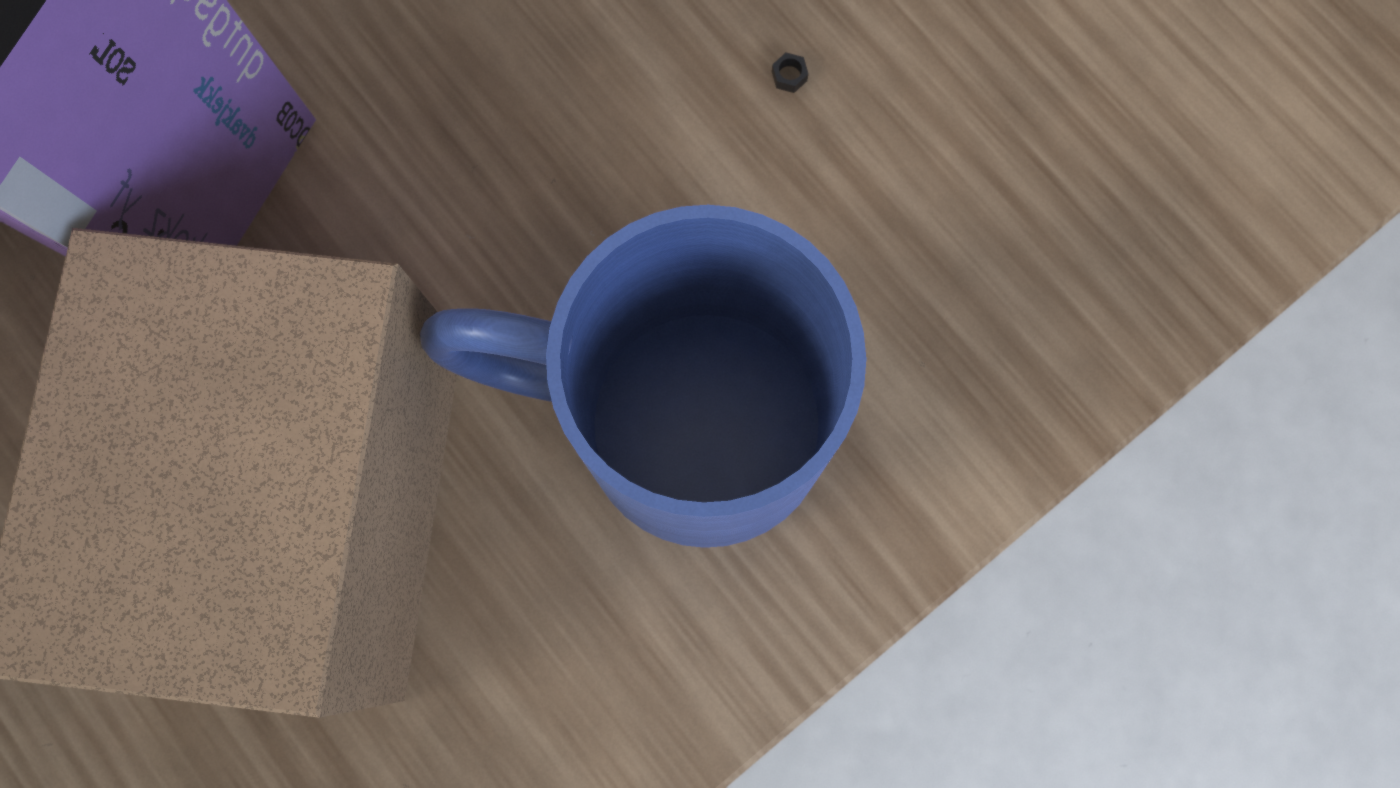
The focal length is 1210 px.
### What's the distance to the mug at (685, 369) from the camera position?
0.342 meters

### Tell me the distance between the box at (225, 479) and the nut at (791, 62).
0.201 meters

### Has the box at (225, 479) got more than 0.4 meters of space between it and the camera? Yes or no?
No

